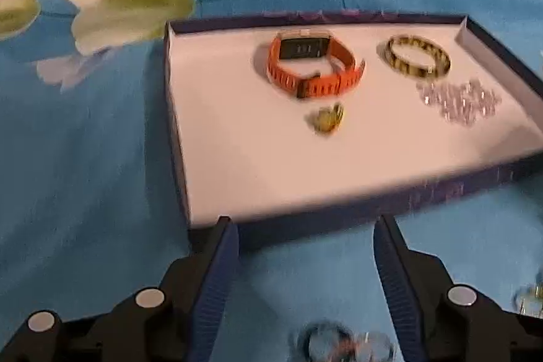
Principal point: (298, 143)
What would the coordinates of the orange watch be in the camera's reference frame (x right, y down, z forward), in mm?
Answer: (-12, -63, 291)
